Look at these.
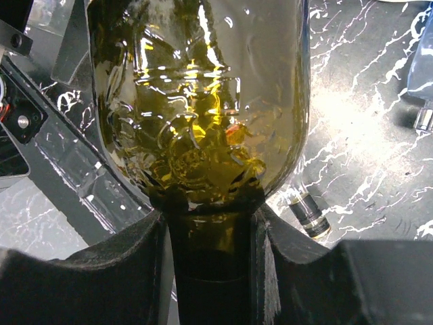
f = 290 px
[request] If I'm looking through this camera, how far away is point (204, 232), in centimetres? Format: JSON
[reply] {"value_cm": 9.6}
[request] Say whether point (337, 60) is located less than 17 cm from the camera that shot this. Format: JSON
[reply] {"value": false}
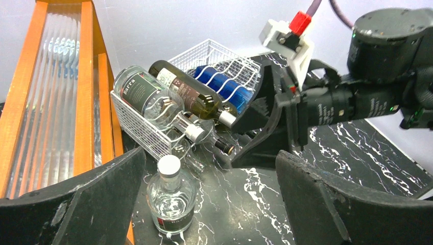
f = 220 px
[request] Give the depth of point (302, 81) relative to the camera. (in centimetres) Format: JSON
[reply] {"value_cm": 24.8}
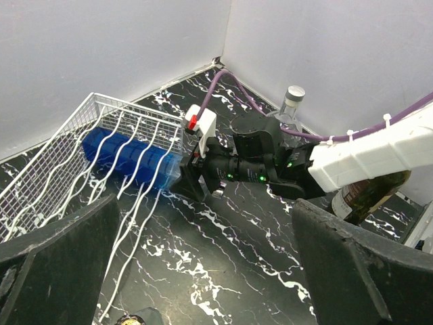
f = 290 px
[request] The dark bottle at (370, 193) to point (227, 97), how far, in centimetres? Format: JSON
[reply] {"value_cm": 48.8}
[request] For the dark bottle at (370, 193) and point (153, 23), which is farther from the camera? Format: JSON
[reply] {"value": "point (153, 23)"}
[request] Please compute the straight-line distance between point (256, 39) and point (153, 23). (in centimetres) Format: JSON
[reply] {"value_cm": 31.0}
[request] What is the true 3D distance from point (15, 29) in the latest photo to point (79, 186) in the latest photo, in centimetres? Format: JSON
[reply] {"value_cm": 32.2}
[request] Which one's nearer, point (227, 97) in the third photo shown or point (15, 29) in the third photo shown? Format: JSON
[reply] {"value": "point (15, 29) in the third photo shown"}
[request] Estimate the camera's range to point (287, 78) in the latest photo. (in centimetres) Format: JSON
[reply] {"value_cm": 85.7}
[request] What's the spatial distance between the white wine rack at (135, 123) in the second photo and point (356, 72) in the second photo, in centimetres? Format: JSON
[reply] {"value_cm": 44.6}
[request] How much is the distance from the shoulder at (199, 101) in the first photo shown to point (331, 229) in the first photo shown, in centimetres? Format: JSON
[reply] {"value_cm": 35.0}
